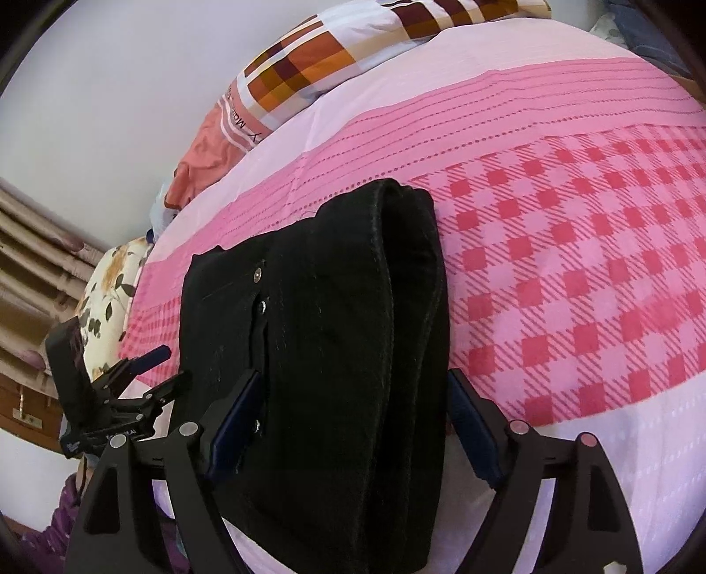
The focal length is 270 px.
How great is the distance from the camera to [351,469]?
89mm

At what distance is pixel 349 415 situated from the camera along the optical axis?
0.10 meters

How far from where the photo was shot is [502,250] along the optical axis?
12.1cm

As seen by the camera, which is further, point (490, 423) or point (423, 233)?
point (423, 233)

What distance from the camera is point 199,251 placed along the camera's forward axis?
379 millimetres

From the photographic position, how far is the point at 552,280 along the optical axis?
101mm

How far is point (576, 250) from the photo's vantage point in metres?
0.10

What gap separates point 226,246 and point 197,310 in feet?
0.43

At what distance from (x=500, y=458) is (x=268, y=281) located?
0.14 metres

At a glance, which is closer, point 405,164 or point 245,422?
point 245,422

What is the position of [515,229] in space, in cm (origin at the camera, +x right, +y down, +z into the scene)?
(8.6, -3.6, 12.1)

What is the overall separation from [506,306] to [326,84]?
0.43 metres

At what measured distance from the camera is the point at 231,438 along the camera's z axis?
0.08m

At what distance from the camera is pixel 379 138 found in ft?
0.72

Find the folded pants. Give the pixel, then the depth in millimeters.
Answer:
[344,331], 111 millimeters

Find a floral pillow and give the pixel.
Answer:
(110, 286)

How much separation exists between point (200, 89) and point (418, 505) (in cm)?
75.7

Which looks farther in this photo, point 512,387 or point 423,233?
point 423,233

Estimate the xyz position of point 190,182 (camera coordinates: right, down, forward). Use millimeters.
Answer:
(-380, -275, 515)
